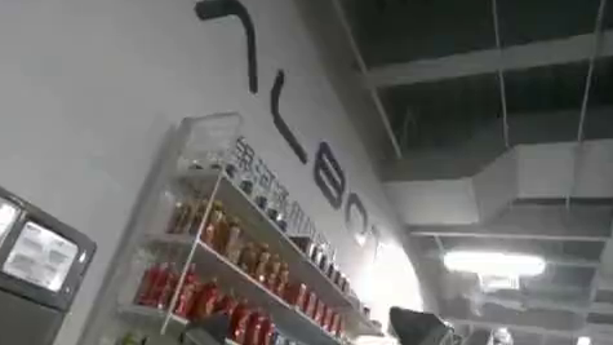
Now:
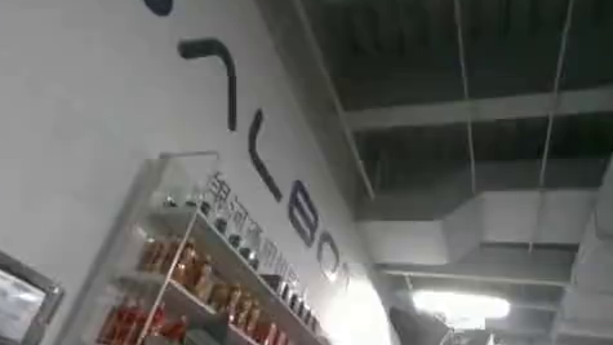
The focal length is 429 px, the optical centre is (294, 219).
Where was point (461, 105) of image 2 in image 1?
[492, 53]
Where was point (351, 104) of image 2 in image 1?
[375, 59]
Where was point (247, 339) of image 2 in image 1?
[277, 299]
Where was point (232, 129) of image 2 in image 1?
[254, 91]
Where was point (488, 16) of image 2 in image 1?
out of view
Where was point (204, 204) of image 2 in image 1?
[229, 167]
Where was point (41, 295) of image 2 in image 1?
[75, 248]
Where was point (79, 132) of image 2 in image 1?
[103, 99]
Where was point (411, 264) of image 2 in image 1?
[441, 224]
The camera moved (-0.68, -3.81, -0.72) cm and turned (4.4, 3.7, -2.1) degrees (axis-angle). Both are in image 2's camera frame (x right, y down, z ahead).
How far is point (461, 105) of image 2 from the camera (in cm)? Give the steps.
In image 1: (492, 53)
Lens distortion: small
Corrected for the turn = (492, 53) rotated by (-4.4, -3.7, 2.1) degrees = (460, 100)
Shift in y = 100 - 105 = -5 px, too small to triangulate
Estimated depth ~ 361.9 cm
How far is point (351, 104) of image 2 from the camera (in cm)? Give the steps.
In image 1: (375, 59)
Lens distortion: small
Corrected for the turn = (375, 59) rotated by (-4.4, -3.7, 2.1) degrees = (350, 99)
Shift in y = 99 - 104 = -5 px, too small to triangulate
Estimated depth ~ 407.7 cm
